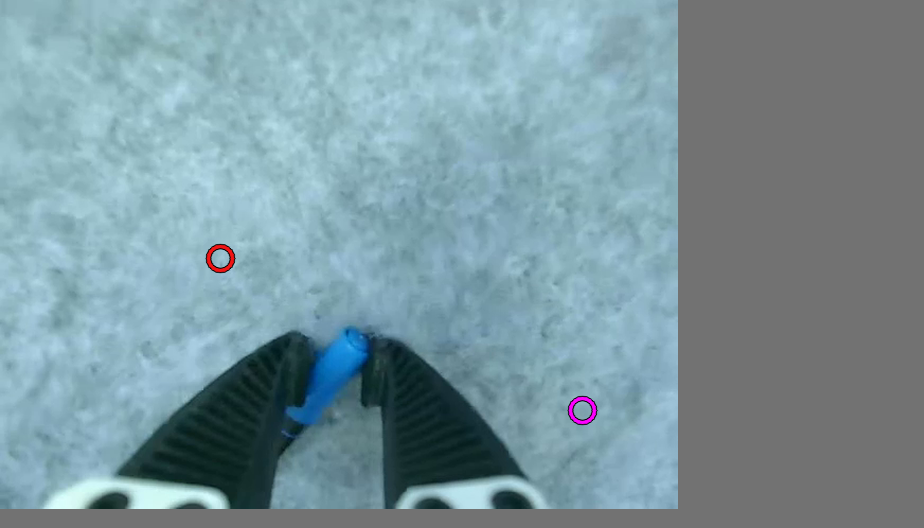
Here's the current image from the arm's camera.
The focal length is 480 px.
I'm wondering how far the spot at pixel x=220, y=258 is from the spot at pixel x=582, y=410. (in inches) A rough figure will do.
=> 4 inches
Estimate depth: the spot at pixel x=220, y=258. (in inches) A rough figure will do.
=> 4 inches
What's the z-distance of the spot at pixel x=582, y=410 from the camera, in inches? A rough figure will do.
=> 5 inches
